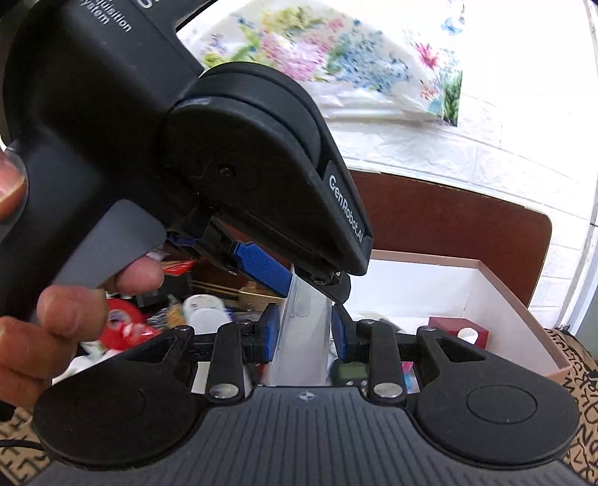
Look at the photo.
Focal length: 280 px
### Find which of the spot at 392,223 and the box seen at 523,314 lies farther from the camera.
Of the two, the spot at 392,223 and the box seen at 523,314, the farther is the spot at 392,223.

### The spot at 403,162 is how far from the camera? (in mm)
From the lens, the spot at 403,162 is about 410 mm away.

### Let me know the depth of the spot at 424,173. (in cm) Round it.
From where the picture was taken, the spot at 424,173 is about 41 cm away.

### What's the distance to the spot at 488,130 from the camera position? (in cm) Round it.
Along the camera's viewing axis, the spot at 488,130 is 38 cm out.

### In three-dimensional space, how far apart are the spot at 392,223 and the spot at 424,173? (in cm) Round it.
The distance of the spot at 392,223 from the spot at 424,173 is about 10 cm.

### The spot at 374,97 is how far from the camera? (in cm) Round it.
The spot at 374,97 sits 36 cm from the camera.

